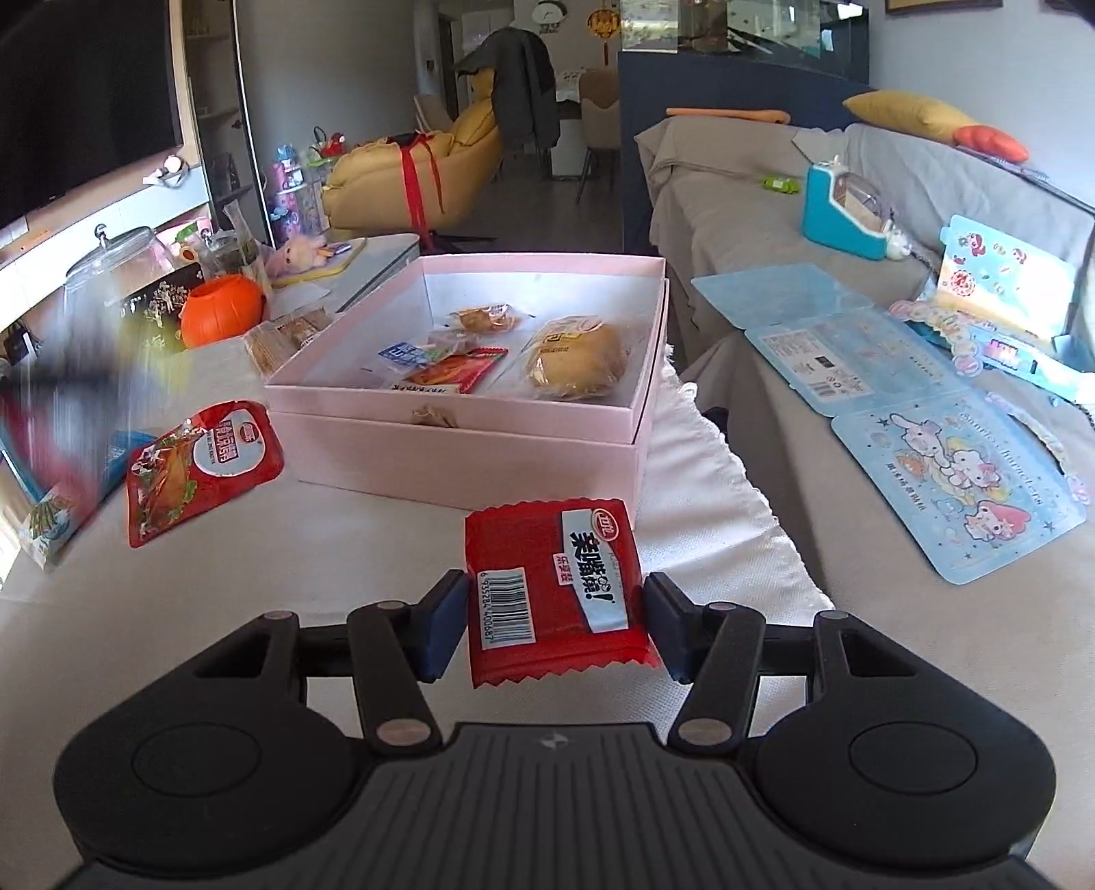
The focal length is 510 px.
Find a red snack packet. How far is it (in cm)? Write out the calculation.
Position in the image: (548, 562)
Edge pixels: (469, 599), (641, 575)
Span in pixels = sqrt((641 - 469)^2 + (599 - 575)^2) = 174 px
True span ≈ 4.3 cm
Depth = focal length * true span / span in pixels = 510 * 4.3 / 174 = 12.6 cm
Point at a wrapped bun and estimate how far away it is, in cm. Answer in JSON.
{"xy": [579, 360], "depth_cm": 30.2}
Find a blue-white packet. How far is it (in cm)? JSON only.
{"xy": [404, 354], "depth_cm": 32.9}
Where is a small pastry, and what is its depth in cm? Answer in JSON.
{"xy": [483, 320], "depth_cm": 37.9}
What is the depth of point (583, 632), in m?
0.11
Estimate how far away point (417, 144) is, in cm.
154.8
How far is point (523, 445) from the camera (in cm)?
21.6
